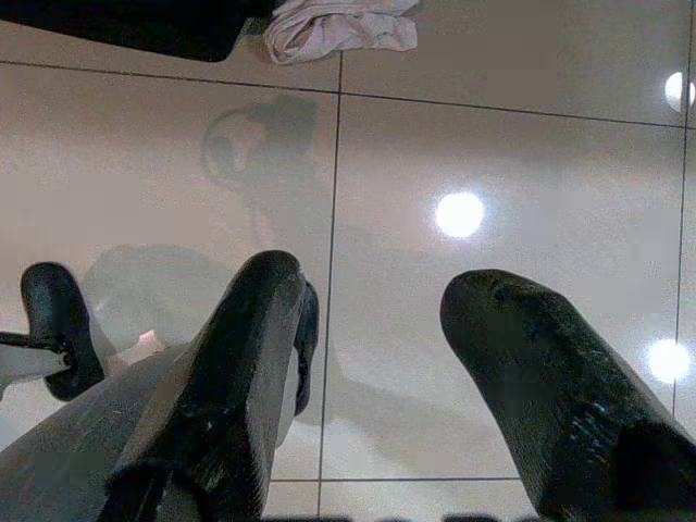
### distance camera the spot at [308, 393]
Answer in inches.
25.0 inches

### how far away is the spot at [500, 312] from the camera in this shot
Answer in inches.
3.1 inches

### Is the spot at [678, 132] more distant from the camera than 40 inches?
No

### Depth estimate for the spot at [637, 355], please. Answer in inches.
27.8 inches

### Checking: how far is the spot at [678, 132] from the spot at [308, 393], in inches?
28.2 inches

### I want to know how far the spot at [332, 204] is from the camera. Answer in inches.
25.3 inches

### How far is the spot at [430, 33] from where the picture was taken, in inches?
25.6 inches

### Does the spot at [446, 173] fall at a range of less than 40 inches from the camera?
Yes

